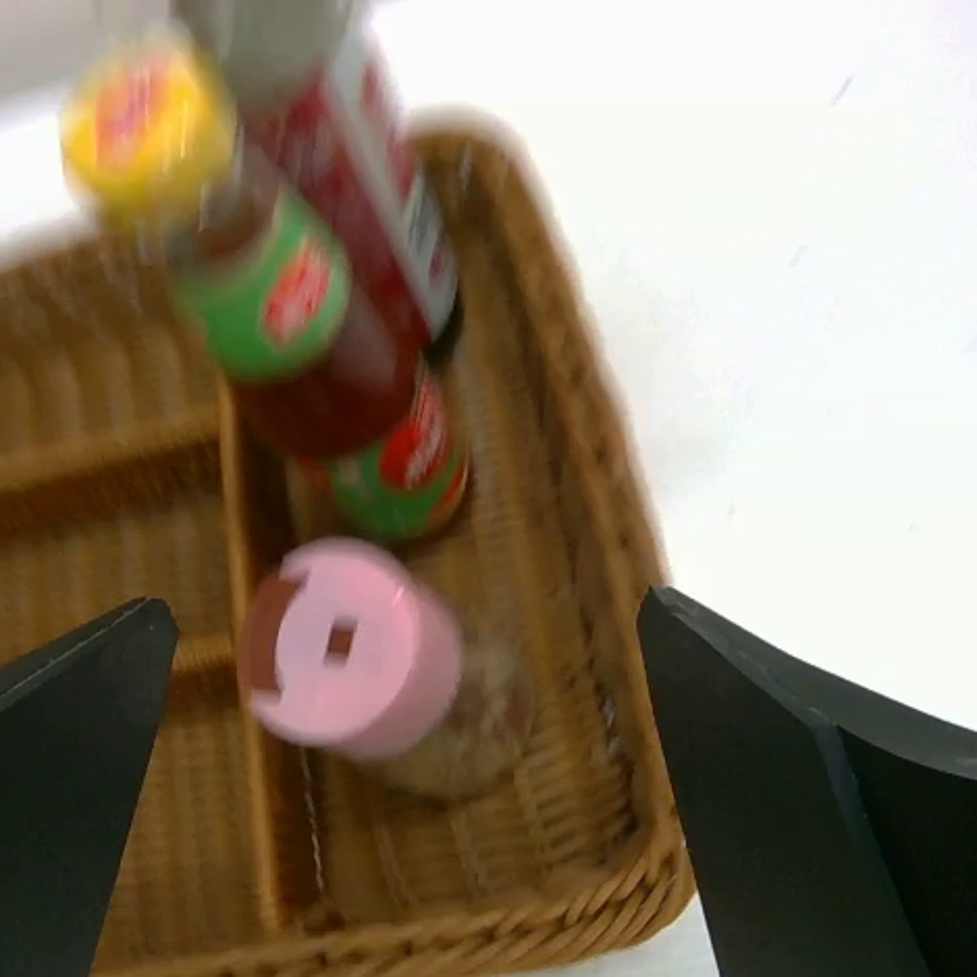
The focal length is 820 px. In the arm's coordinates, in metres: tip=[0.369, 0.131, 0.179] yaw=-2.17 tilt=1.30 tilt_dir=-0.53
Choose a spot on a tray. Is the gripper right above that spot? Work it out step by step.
Tray: at (69, 462)
Spot straight below the gripper: (517, 729)
Error right in the picture ~ -0.155 m
Error up in the picture ~ 0.095 m
Picture right, in the arm's axes = (cos(yaw), sin(yaw)) = (cos(-2.17), sin(-2.17)) = (-0.564, -0.826)
Picture up, in the arm's axes = (-sin(yaw), cos(yaw)) = (0.826, -0.564)
Move = error right * picture right + error up * picture up = -0.155 * (-0.564, -0.826) + 0.095 * (0.826, -0.564) = (0.166, 0.074) m
New position = tip + move = (0.369, 0.131) + (0.166, 0.074) = (0.535, 0.205) m
Distance to move = sqrt(0.166**2 + 0.074**2) = 0.182 m
Lined up (within 0.02 m)? 0.182 >= 0.02, so no
